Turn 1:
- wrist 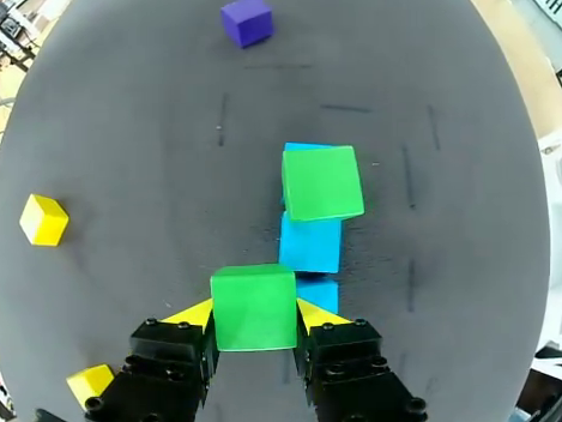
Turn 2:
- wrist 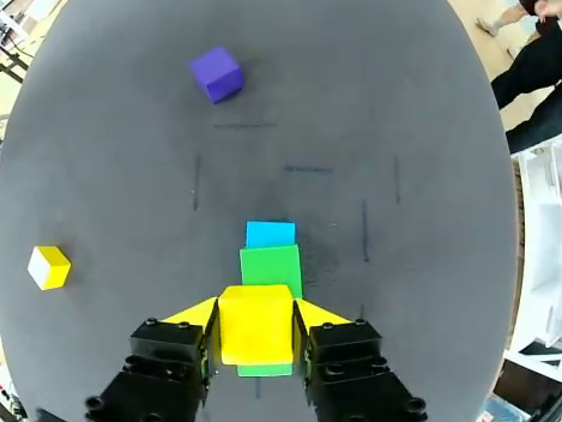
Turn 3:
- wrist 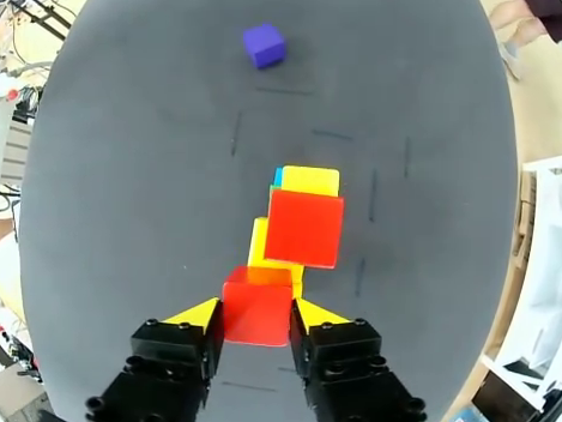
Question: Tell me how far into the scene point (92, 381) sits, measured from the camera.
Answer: 229 millimeters

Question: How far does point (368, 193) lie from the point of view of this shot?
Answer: 220 millimeters

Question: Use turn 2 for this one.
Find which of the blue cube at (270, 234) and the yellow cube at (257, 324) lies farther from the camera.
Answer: The blue cube

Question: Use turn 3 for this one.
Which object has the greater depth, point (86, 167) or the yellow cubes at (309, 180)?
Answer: Point (86, 167)

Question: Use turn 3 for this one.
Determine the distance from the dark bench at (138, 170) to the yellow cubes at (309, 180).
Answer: 183 millimeters

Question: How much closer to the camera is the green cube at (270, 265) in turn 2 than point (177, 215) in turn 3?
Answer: 95 millimeters

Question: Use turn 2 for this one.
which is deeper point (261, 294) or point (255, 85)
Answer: Point (255, 85)

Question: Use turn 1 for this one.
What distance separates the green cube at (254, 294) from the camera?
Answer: 82 millimeters

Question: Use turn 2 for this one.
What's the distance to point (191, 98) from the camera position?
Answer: 196 millimeters

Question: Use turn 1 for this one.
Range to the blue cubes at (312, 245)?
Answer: 123 millimeters

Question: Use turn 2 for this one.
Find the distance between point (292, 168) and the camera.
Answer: 193 millimeters

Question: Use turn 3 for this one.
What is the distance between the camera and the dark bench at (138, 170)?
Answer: 222 millimeters

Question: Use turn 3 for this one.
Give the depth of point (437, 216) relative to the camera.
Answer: 219 millimeters

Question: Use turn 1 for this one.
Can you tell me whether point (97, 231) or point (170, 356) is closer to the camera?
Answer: Point (170, 356)

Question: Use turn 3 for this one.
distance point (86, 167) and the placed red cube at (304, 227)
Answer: 264 millimeters

